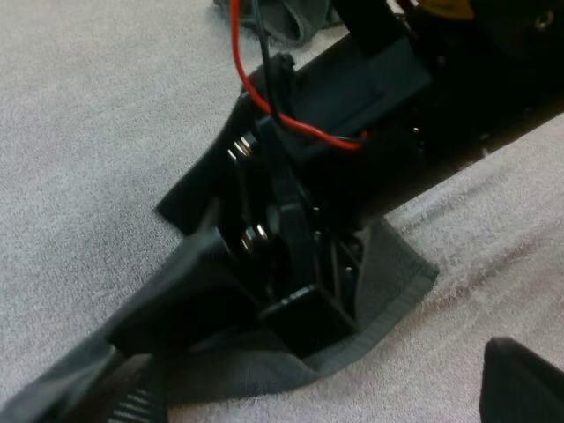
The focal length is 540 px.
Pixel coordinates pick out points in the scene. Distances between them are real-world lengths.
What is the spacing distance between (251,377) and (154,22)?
0.379 metres

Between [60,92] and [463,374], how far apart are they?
40.7 cm

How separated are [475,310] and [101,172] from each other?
32.1 cm

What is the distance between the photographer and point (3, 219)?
39.5 cm

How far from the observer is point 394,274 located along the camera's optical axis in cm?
42.1

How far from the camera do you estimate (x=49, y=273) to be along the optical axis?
0.380 meters

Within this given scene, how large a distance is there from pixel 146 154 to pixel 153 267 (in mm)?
109

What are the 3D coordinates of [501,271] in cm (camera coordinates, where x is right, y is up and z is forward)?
(17.7, -4.4, 46.1)

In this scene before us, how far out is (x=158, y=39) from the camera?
53.9 centimetres

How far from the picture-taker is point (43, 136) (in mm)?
445

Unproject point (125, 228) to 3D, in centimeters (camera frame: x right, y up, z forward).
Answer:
(-12.9, -0.6, 41.2)

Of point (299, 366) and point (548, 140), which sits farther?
point (548, 140)

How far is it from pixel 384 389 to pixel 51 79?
38.4cm

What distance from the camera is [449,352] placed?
1.339 ft

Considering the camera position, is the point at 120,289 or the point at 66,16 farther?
the point at 66,16

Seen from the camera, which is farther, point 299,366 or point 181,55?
point 181,55

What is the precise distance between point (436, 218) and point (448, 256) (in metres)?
0.039

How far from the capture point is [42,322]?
360 mm

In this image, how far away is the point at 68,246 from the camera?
395 mm

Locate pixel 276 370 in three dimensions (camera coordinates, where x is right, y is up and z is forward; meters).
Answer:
(-0.012, -0.101, 0.364)

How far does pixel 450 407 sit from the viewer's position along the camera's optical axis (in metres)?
0.384
